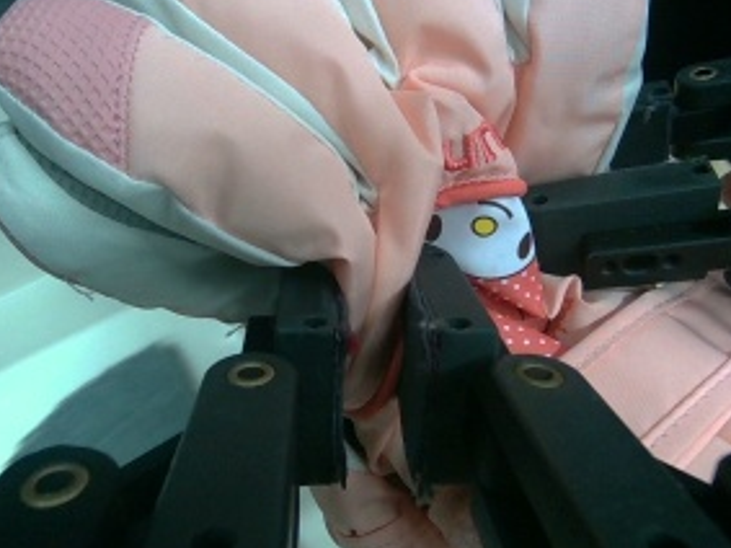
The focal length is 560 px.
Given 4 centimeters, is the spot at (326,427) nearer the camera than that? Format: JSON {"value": false}
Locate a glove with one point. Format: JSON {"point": [280, 153]}
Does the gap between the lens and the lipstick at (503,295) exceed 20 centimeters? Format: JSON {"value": null}
